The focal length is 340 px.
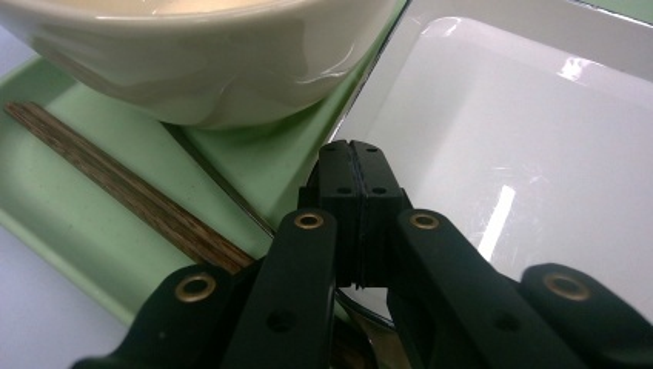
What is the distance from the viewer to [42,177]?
0.111 metres

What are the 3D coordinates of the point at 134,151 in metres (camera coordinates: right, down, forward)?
(-0.068, -0.012, 0.117)

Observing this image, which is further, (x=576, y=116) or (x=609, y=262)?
(x=576, y=116)

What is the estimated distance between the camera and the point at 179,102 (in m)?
0.082

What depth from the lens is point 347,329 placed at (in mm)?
84

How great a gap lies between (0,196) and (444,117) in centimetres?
15.4

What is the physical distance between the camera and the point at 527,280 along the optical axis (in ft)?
0.201

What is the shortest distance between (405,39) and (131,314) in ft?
0.484

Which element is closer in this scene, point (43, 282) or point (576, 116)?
point (43, 282)

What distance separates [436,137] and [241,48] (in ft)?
0.285

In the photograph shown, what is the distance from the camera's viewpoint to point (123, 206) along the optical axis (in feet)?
0.356

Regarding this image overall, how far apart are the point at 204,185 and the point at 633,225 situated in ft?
0.492

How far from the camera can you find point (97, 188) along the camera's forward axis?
0.111 meters

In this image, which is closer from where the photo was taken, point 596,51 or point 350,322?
point 350,322

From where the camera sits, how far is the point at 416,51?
148 millimetres

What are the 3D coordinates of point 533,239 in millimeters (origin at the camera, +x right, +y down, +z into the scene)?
(70, 18, 112)

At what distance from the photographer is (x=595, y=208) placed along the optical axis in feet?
0.388

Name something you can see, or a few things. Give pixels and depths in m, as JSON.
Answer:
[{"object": "thin metal handle", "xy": [234, 199], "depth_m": 0.112}, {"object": "bowl", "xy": [193, 62], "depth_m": 0.065}]
